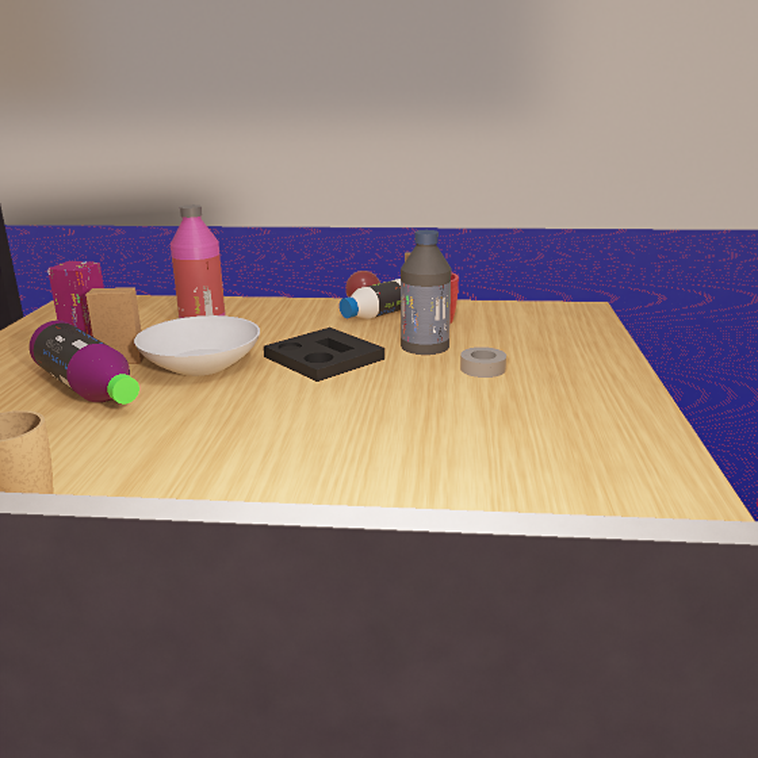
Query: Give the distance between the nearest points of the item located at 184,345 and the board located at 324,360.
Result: 1.7 cm
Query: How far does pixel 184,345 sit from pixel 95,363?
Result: 17.9 cm
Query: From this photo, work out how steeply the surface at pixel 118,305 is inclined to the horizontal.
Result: 90 degrees
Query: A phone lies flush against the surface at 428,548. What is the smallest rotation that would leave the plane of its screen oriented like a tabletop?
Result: 90 degrees
